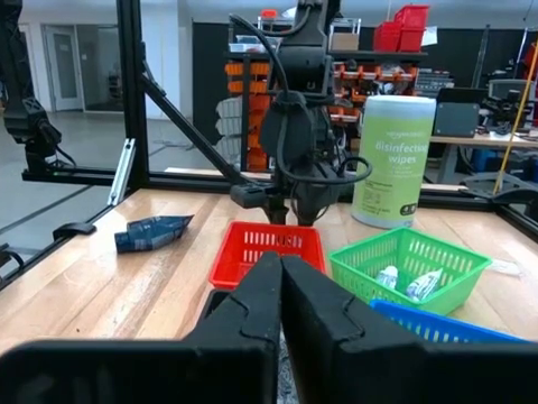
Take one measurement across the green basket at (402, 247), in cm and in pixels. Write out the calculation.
Real span ≈ 16.0 cm
Opposite edges: (329, 256), (476, 279)
Span in pixels = √((476 − 329)² + (279 − 256)²) = 149 px
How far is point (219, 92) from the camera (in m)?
4.633
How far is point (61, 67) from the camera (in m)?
4.610
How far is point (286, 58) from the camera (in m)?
0.453
